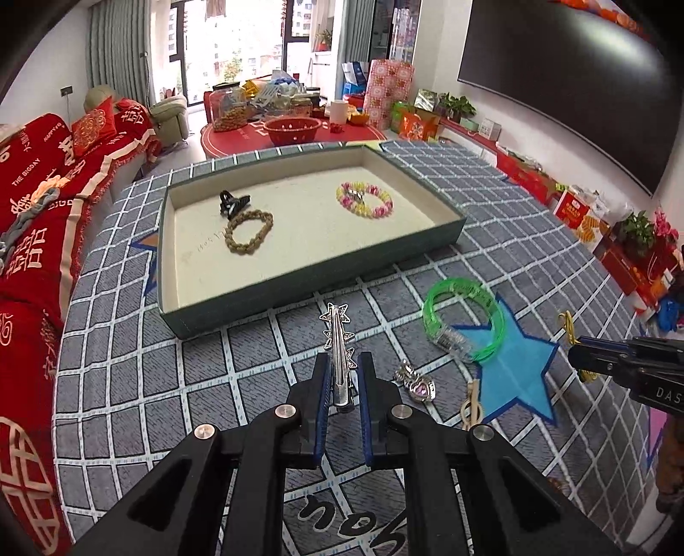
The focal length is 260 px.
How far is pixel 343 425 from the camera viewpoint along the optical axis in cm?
14.8

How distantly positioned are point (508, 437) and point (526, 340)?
0.309 feet

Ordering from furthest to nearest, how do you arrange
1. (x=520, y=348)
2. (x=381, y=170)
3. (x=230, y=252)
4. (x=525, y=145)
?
(x=525, y=145) → (x=381, y=170) → (x=230, y=252) → (x=520, y=348)

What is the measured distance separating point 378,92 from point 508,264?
2.510m

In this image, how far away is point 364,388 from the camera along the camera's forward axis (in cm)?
9.0

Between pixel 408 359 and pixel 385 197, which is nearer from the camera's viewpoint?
pixel 408 359

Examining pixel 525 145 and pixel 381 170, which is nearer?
pixel 381 170

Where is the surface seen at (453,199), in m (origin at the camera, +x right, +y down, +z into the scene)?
(0.156, -0.134, 0.340)

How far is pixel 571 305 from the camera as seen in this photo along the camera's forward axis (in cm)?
23.0

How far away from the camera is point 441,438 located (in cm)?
6.1

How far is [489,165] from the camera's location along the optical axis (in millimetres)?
474

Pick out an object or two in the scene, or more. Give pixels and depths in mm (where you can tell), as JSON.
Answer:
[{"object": "red sofa", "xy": [53, 248]}, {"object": "silver heart clip", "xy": [417, 381], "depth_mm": 165}, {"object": "cluttered red table", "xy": [239, 139], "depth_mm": 777}, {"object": "silver star hair clip", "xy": [339, 342], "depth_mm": 135}, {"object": "green bangle", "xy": [464, 319]}, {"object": "braided tan bracelet", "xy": [249, 233]}]

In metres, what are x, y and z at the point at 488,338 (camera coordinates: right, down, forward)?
(0.120, 0.039, 0.196)

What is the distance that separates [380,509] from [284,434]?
0.104 m

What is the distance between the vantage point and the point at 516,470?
0.146 ft

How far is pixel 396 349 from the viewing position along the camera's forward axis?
185 mm

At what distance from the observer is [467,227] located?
296mm

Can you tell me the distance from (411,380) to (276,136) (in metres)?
0.744
